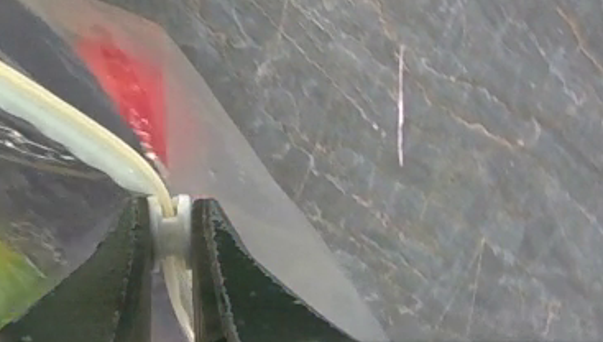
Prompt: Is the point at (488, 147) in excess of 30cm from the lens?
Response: Yes.

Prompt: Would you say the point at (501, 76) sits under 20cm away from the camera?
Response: No.

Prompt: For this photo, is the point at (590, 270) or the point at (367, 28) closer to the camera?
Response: point at (367, 28)

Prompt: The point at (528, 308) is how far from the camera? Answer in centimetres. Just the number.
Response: 47.5

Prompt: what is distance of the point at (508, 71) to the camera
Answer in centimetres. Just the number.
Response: 46.1

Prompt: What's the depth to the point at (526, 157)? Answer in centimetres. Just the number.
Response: 46.9

